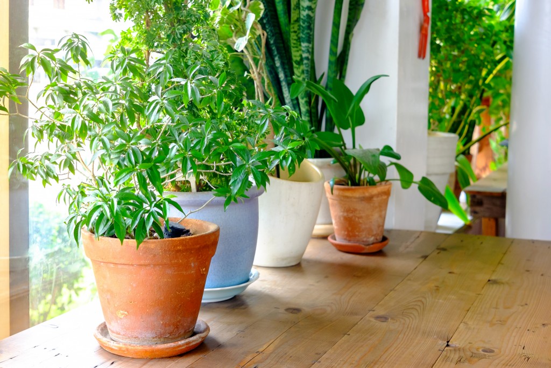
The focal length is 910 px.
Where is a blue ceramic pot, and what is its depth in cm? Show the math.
Pixel: (230, 234)
Edge pixels: (210, 192), (242, 282)
Size in the image = sqrt((242 - 210)^2 + (282 - 192)^2) = 96 px
Physical size: about 16.5 cm
Distance = focal length * physical size / size in the image = 910 * 16.5 / 96 = 156.4 cm
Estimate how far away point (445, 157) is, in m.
2.542
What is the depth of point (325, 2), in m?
2.277
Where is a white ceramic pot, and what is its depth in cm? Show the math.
Pixel: (288, 216)
Edge pixels: (269, 266), (308, 161)
Size in the image = sqrt((308 - 269)^2 + (266 - 161)^2) = 112 px
Physical size: about 22.0 cm
Distance = focal length * physical size / size in the image = 910 * 22.0 / 112 = 178.8 cm
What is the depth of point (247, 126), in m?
1.408
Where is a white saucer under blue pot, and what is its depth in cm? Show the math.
Pixel: (228, 290)
Edge pixels: (201, 301), (259, 275)
Size in the image = sqrt((259 - 201)^2 + (301 - 275)^2) = 64 px
Physical size: about 11.2 cm
Distance = focal length * physical size / size in the image = 910 * 11.2 / 64 = 159.2 cm
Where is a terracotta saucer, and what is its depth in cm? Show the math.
Pixel: (152, 348)
Edge pixels: (101, 346), (204, 339)
Size in the image = sqrt((204 - 101)^2 + (346 - 339)^2) = 103 px
Physical size: about 15.1 cm
Distance = focal length * physical size / size in the image = 910 * 15.1 / 103 = 133.4 cm
